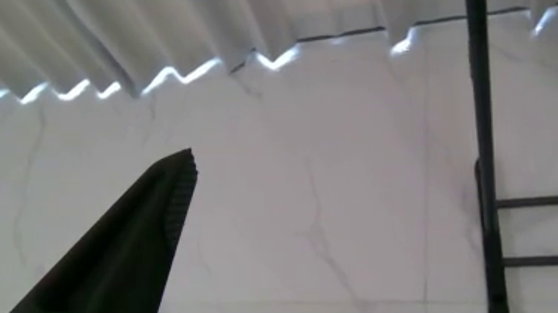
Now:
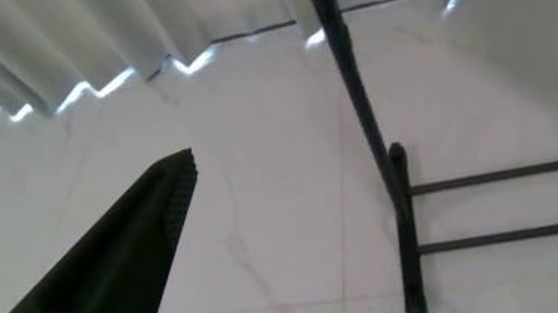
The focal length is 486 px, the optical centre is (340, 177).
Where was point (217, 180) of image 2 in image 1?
[297, 174]
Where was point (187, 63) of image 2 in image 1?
[272, 58]
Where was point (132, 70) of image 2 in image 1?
[218, 60]
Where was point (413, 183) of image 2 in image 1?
[499, 196]
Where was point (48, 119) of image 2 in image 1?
[134, 99]
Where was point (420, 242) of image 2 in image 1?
[505, 255]
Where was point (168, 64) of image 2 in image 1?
[252, 58]
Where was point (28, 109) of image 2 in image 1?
[116, 87]
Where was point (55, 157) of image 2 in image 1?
[140, 137]
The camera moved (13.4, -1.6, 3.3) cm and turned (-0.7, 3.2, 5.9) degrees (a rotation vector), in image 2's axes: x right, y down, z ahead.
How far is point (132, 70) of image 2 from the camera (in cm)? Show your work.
Match in image 1: (218, 60)
Lens distortion: small
Without the rotation = (218, 60) rotated by (0.7, -3.2, -5.9) degrees = (176, 67)
Disparity in x = 176 - 132 = 44 px
Pixels from centre = 176 - 340 = -164 px
Depth = (focal length · move right - pixels from centre · move ahead) / disparity = (486 · 13.4 - (-164) · 3.3) / 44 = (6512.4 - (-541.2)) / 44 = 7053.6 / 44 = 160.3 cm
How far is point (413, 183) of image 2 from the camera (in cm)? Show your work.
Match in image 1: (499, 196)
Lens distortion: small
Without the rotation = (499, 196) rotated by (0.7, -3.2, -5.9) degrees = (470, 175)
Disparity in x = 470 - 413 = 57 px
Pixels from centre = 470 - 340 = 130 px
Depth = (focal length · move right - pixels from centre · move ahead) / disparity = (486 · 13.4 - 130 · 3.3) / 57 = (6512.4 - 429) / 57 = 6083.4 / 57 = 106.7 cm
